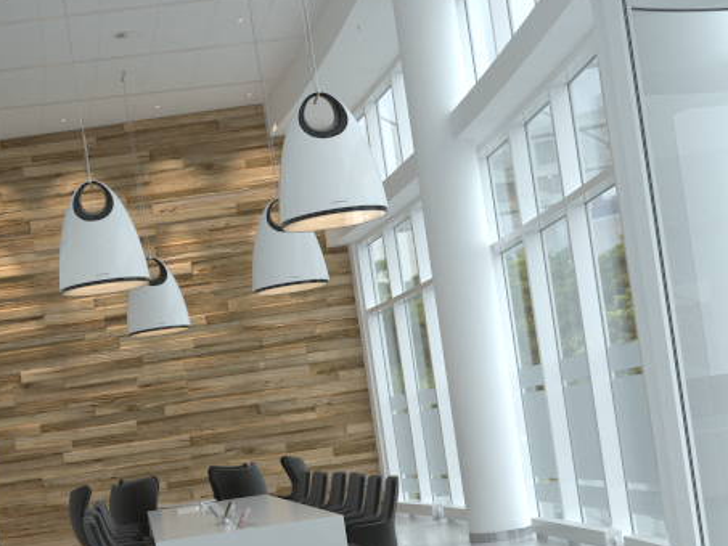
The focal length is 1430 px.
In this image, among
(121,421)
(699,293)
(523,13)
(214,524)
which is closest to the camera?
(699,293)

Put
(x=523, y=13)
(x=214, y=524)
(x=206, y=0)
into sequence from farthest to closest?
(x=206, y=0) > (x=523, y=13) > (x=214, y=524)

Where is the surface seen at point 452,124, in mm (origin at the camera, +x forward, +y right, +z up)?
(15607, 918, 1558)

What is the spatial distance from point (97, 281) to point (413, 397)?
8437 mm

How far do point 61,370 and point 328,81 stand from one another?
626 centimetres

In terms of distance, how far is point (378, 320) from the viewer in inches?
885

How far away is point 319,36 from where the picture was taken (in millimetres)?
18936

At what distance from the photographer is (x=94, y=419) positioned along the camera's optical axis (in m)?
22.0

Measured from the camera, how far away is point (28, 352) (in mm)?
22019

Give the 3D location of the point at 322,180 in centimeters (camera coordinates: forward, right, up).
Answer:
(1128, -33, 71)

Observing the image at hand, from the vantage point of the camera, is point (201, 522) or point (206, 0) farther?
point (206, 0)

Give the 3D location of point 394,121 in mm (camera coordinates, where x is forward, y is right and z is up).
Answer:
(20467, 403, 2100)

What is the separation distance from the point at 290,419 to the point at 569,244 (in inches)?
391

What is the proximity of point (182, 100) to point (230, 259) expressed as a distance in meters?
2.59

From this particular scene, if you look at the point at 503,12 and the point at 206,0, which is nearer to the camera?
the point at 503,12

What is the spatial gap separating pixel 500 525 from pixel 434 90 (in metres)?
4.68

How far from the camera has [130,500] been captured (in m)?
17.8

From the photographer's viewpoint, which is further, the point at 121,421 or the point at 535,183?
the point at 121,421

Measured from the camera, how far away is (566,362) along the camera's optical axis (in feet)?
47.3

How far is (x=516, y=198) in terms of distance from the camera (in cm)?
1493

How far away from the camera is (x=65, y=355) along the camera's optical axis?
72.5 feet

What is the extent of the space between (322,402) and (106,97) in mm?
5767

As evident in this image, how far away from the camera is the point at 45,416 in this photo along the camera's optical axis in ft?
72.1
